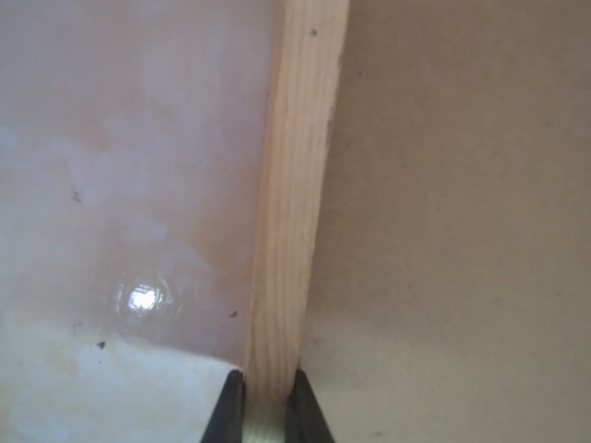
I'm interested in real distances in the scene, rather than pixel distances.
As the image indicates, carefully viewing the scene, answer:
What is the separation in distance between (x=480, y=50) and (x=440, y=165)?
0.097 ft

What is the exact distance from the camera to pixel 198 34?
0.231 feet

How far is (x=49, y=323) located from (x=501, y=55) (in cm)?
15.5

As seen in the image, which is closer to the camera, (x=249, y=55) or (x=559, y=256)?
(x=249, y=55)

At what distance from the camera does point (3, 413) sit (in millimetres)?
91

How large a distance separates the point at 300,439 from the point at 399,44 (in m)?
0.096

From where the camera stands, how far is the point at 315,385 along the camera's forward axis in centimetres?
10.9

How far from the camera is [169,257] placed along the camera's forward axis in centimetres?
8.6

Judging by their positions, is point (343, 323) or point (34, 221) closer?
point (34, 221)

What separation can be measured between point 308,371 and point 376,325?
29 millimetres

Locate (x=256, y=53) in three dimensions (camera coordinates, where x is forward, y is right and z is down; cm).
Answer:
(7.4, -1.1, -4.1)

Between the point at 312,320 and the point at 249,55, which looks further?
the point at 312,320

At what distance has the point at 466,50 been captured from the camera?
84mm

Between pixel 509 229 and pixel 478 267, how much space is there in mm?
15

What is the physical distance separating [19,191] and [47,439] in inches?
3.51

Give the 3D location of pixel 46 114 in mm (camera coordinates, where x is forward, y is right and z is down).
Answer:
(69, -66, -26)

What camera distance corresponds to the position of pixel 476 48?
0.277 ft

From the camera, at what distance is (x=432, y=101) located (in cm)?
8.6

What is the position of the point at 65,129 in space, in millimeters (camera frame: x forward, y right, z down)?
(71, -62, -23)

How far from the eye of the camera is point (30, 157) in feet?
0.233

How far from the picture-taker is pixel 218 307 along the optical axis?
94 millimetres
